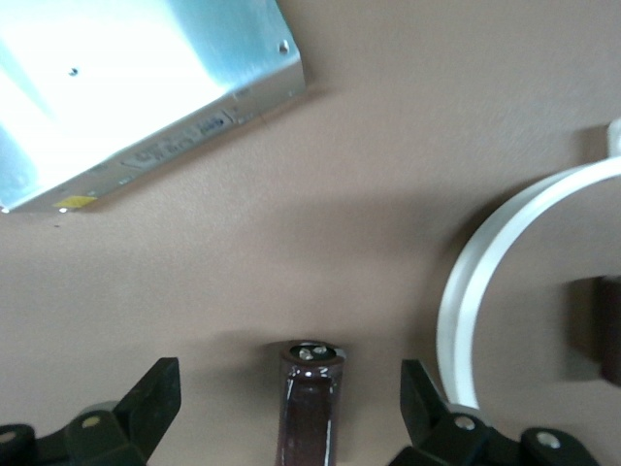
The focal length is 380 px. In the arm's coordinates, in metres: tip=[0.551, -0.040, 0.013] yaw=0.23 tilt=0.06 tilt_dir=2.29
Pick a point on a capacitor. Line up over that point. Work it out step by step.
Capacitor: at (310, 400)
Where the gripper would land: (290, 379)
Error right in the image ≈ 0.010 m
Error up in the image ≈ -0.007 m
Image right, in the arm's axes = (cos(yaw), sin(yaw)) = (cos(0.23), sin(0.23)) = (0.974, 0.228)
Image up, in the arm's axes = (-sin(yaw), cos(yaw)) = (-0.228, 0.974)
Move = error right · image right + error up · image up = 0.010 · (0.974, 0.228) + (-0.007) · (-0.228, 0.974) = (0.011, -0.005) m
Target = tip + move = (0.551, -0.040) + (0.011, -0.005) = (0.562, -0.045) m
Length of the move = √(0.011² + (-0.005)²) = 0.012 m
Lined up to begin with (within 0.02 m)? 0.012 < 0.02, so yes
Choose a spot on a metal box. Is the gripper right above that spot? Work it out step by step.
Metal box: at (126, 88)
Where the gripper would land: (290, 379)
Error right in the image ≈ -0.056 m
Error up in the image ≈ 0.120 m
Image right, in the arm's axes = (cos(yaw), sin(yaw)) = (cos(0.23), sin(0.23)) = (0.974, 0.228)
Image up, in the arm's axes = (-sin(yaw), cos(yaw)) = (-0.228, 0.974)
Move = error right · image right + error up · image up = -0.056 · (0.974, 0.228) + 0.120 · (-0.228, 0.974) = (-0.082, 0.104) m
Target = tip + move = (0.551, -0.040) + (-0.082, 0.104) = (0.469, 0.064) m
Length of the move = √((-0.082)² + 0.104²) = 0.132 m
Lined up (within 0.02 m)? 0.132 ≥ 0.02, so no
